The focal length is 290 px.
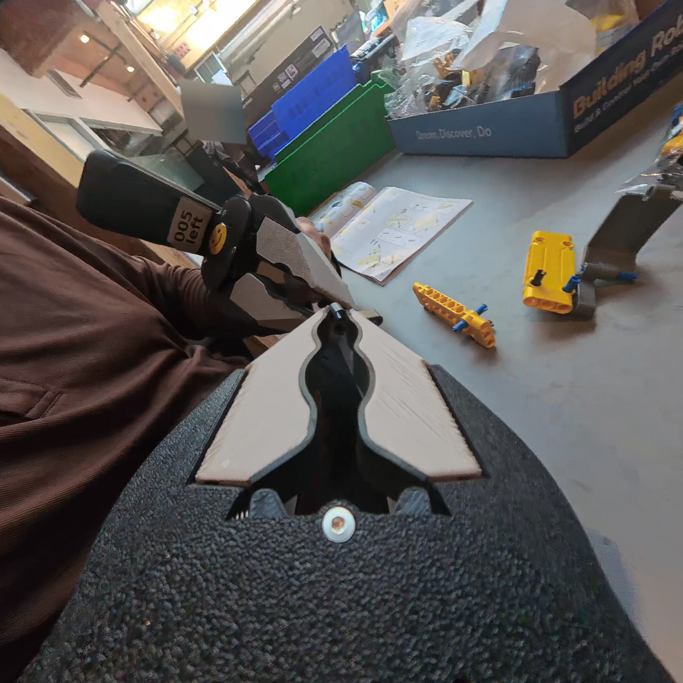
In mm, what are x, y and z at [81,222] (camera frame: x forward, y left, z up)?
(725, 658, 302)

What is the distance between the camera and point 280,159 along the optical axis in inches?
27.62

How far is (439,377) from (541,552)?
1.93 inches

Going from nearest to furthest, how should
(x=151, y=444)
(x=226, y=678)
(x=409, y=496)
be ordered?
(x=226, y=678), (x=409, y=496), (x=151, y=444)

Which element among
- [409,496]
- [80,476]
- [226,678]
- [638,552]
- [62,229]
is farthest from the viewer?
[62,229]

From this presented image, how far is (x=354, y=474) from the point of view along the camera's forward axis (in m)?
0.20

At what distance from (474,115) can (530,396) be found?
0.31m

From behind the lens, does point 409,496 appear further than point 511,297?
No

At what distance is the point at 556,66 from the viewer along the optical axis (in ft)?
0.75

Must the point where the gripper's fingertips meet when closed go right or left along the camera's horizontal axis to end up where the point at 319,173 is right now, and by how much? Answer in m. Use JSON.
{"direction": "left", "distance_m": 0.043}

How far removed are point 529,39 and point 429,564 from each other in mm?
356

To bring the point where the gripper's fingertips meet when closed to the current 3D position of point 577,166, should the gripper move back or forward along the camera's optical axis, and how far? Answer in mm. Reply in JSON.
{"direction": "forward", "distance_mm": 86}

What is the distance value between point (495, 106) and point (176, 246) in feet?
1.04

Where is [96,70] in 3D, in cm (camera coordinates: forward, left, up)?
(422.6, 361.2, 399.0)

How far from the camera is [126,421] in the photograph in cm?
22.7

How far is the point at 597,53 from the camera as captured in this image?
230 mm

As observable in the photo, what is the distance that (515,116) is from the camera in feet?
0.87

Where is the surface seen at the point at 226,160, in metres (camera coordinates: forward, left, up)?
(2.044, 0.821, 1.288)

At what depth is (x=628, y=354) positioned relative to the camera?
0.14 meters

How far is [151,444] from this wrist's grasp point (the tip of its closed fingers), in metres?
0.19

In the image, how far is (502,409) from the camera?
154 millimetres

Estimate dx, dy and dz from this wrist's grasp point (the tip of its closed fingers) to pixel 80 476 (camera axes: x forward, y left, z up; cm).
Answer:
(3.2, 16.8, -10.1)

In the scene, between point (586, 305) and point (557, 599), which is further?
point (586, 305)

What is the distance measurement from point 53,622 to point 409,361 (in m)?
0.24

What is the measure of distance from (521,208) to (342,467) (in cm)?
25.9

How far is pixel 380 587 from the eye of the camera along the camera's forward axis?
0.04 metres

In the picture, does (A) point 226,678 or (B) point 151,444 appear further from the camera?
(B) point 151,444
